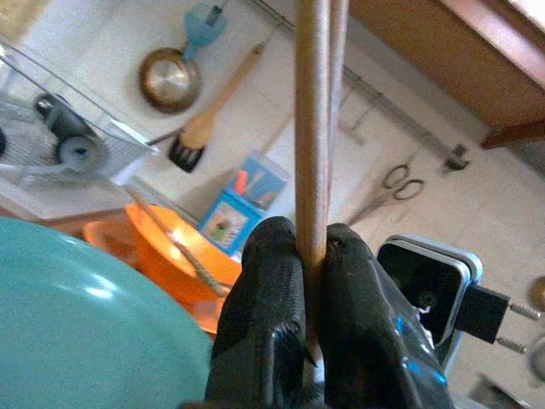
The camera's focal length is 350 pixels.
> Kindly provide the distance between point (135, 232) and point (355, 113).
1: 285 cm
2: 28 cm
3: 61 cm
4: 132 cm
3
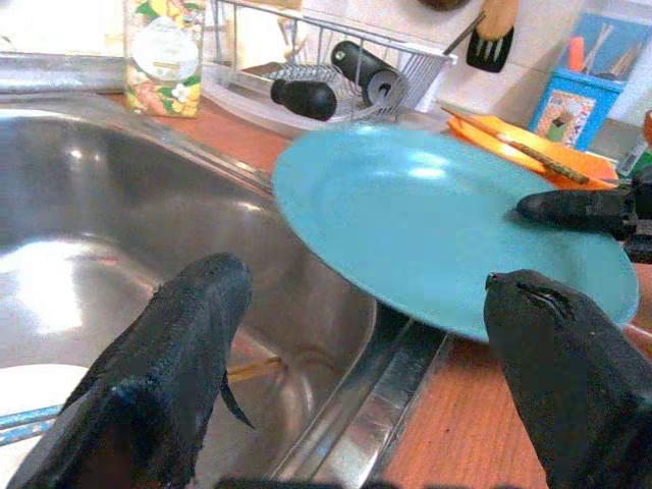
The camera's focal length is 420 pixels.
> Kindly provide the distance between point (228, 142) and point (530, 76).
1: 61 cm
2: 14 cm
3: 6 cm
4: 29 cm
1
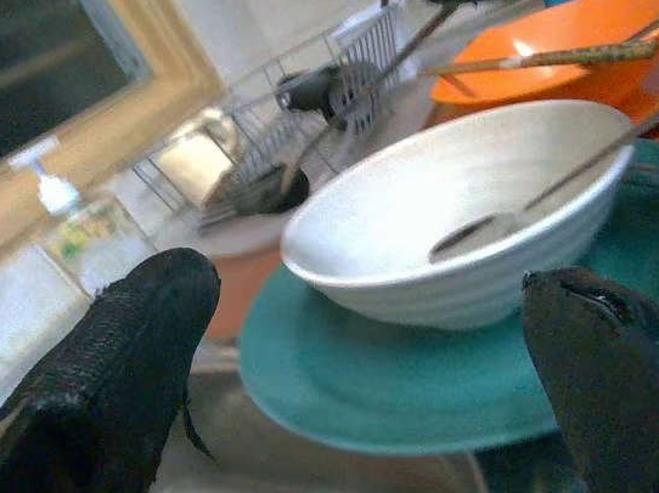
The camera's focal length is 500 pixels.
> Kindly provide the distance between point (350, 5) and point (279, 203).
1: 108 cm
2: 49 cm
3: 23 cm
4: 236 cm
2
